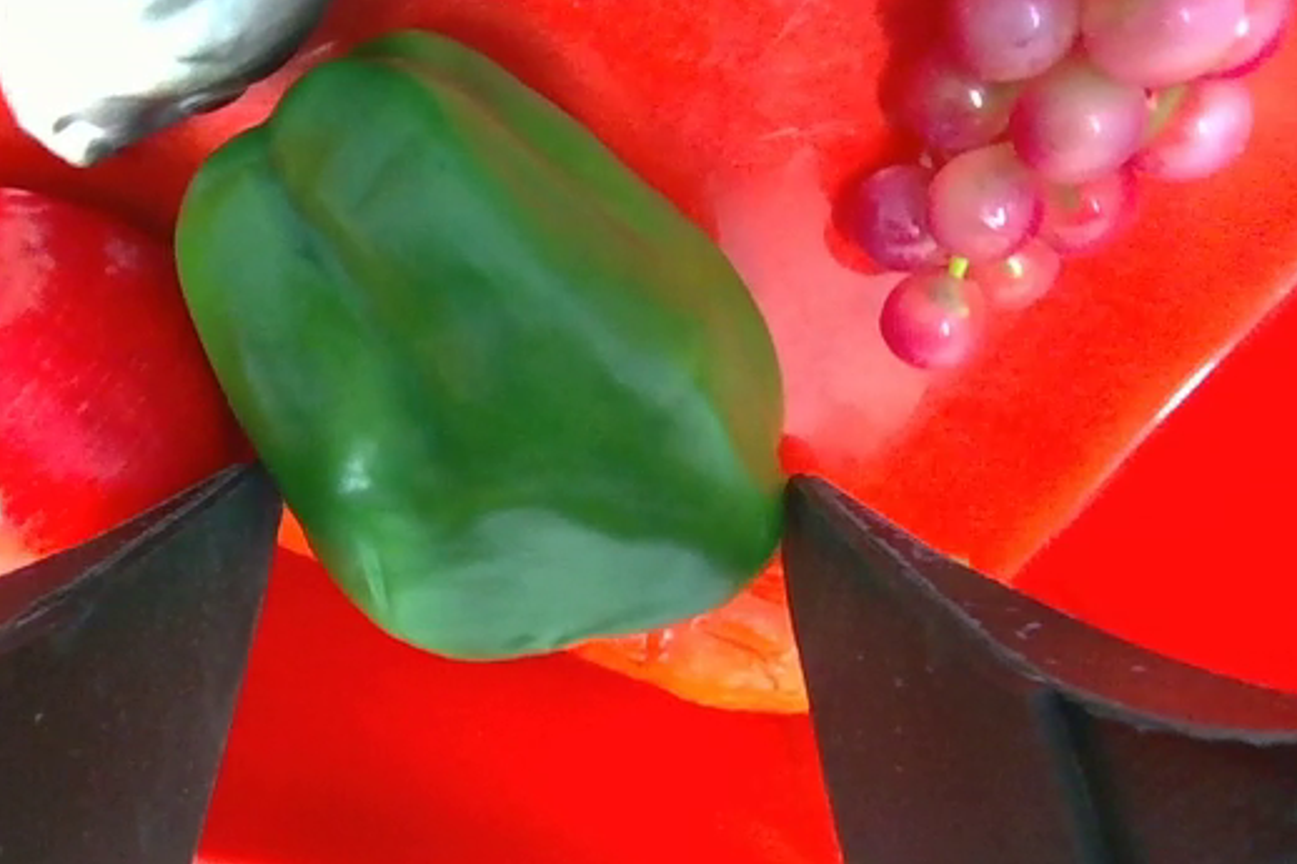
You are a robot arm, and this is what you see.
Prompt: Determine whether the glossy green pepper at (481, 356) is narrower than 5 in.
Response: Yes

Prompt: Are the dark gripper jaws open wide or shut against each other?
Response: The dark jaws are open, with a wide gap between their tips.

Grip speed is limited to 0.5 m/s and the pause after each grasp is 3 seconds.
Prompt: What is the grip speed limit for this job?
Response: The grip speed limit is 0.5 m/s.

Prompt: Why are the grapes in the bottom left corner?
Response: The grapes aren't in the bottom left corner; they are at the top right.

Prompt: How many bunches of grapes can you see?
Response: There is one bunch of grapes in view.

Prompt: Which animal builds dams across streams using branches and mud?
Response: Beavers build dams across streams with branches and mud.

